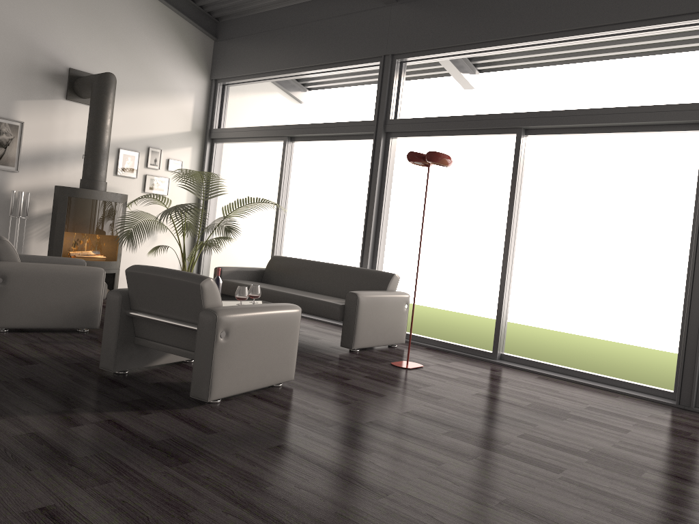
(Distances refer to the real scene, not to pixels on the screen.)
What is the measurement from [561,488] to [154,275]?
8.08ft

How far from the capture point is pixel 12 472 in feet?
7.52

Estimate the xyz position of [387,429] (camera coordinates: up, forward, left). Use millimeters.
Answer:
(-1046, 3312, -207)

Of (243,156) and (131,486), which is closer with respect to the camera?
(131,486)

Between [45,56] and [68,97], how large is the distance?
0.51 meters

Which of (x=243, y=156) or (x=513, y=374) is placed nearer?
(x=513, y=374)

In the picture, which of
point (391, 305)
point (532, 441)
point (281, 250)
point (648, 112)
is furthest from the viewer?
point (281, 250)

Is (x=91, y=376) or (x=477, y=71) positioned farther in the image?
(x=477, y=71)

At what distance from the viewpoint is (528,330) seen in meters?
8.36

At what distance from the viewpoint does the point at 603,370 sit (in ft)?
19.4

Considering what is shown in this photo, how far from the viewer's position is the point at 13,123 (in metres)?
6.84

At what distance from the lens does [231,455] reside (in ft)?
8.85

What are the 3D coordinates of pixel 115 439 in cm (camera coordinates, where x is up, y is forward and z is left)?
(-91, 274, 106)

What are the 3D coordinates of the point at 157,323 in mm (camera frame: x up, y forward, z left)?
(-517, 3701, 1176)

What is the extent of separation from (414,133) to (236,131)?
9.72 ft

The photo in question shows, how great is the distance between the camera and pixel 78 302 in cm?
493

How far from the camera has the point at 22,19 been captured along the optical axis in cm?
682

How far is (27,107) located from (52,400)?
494cm

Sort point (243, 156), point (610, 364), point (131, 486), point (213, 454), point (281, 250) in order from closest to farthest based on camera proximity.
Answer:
point (131, 486) < point (213, 454) < point (610, 364) < point (281, 250) < point (243, 156)

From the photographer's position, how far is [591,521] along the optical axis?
2418 millimetres

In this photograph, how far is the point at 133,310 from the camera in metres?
3.79

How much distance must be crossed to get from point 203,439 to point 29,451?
728mm

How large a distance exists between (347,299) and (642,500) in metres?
3.09
